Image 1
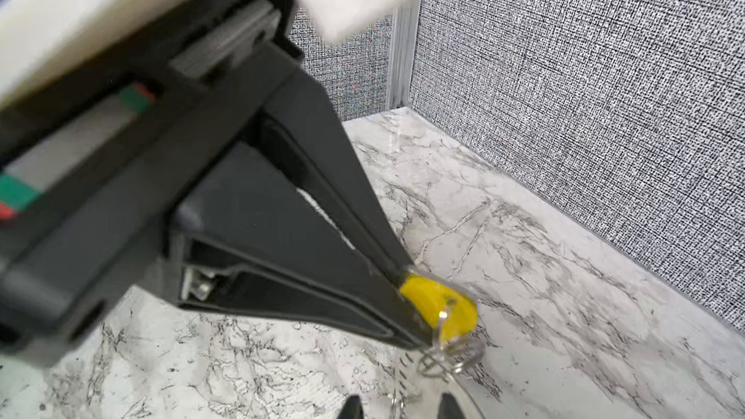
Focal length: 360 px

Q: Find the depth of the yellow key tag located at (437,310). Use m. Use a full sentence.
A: Seen from the camera, the yellow key tag located at (437,310) lies at a depth of 0.101 m.
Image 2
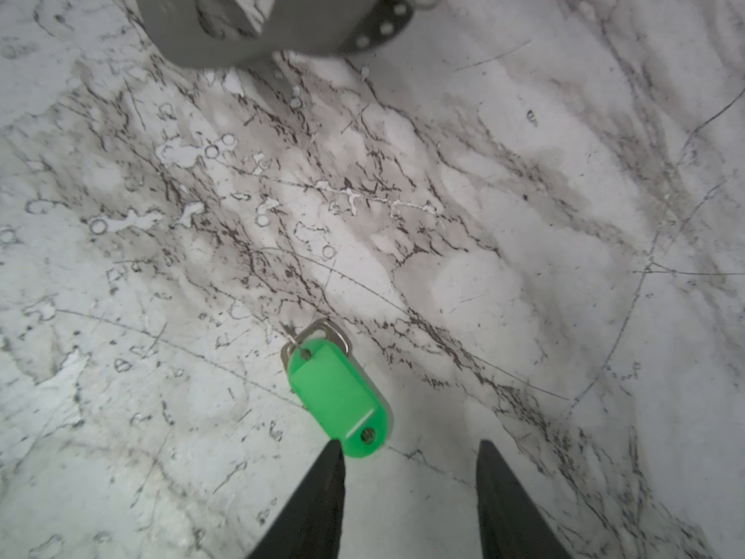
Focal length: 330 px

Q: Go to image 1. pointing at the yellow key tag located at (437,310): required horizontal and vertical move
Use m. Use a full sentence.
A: Getting the TCP in line with the yellow key tag located at (437,310) takes 0.011 m right and 0.018 m up.
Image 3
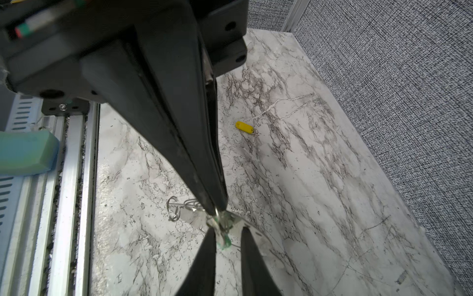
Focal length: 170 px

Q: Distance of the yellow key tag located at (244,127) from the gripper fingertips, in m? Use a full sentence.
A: Right now, the yellow key tag located at (244,127) is 0.340 m from the gripper tips.
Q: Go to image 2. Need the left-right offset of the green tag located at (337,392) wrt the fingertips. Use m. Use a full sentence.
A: The TCP must translate sideways to align with the green tag located at (337,392), by 0.028 m left.
